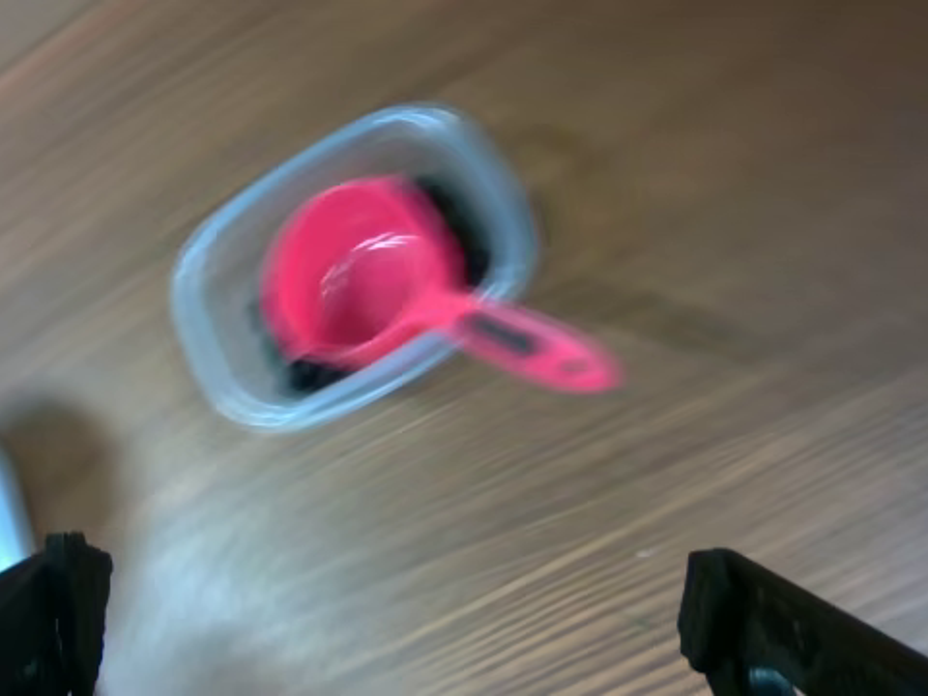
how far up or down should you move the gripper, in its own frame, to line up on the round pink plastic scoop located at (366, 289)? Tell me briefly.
Shift 3.8 centimeters down.

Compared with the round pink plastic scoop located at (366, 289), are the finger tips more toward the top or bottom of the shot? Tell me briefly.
The finger tips are closer to the bottom edge than the round pink plastic scoop located at (366, 289).

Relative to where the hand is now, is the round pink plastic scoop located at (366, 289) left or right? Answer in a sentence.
It's left for the round pink plastic scoop located at (366, 289).

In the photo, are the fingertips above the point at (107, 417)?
No.

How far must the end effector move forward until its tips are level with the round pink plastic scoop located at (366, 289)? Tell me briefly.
24.1 centimeters more.

